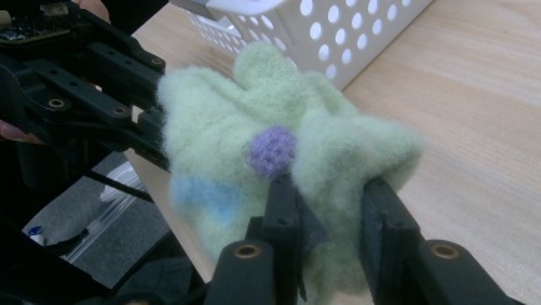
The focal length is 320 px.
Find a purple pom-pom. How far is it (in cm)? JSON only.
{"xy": [272, 145], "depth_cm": 9.3}
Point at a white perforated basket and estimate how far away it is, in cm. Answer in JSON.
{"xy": [330, 33], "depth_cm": 19.0}
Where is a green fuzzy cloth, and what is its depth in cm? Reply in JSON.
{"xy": [355, 147], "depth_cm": 8.7}
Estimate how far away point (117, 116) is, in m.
0.137
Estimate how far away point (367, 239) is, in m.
0.085
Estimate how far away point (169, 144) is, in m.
0.103
